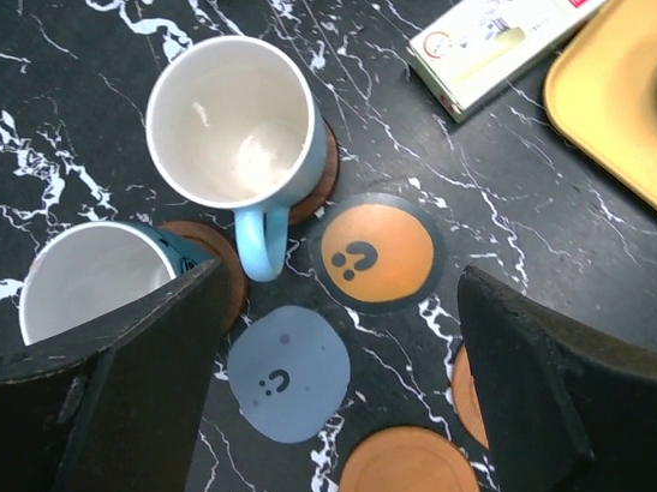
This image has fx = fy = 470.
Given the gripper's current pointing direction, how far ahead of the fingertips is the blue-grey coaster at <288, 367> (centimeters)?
Roughly 4.3 cm ahead of the tips.
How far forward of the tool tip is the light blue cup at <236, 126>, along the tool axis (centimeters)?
Roughly 15.1 cm ahead of the tips.
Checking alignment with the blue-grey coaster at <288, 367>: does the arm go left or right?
Pretty sure it's left.
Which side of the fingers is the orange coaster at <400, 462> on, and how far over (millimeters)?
My estimate is 37 mm to the right.
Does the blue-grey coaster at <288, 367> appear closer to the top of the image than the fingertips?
No.
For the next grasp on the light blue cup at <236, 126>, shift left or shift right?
left
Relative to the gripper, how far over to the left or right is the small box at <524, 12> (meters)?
Around 0.109 m to the right.
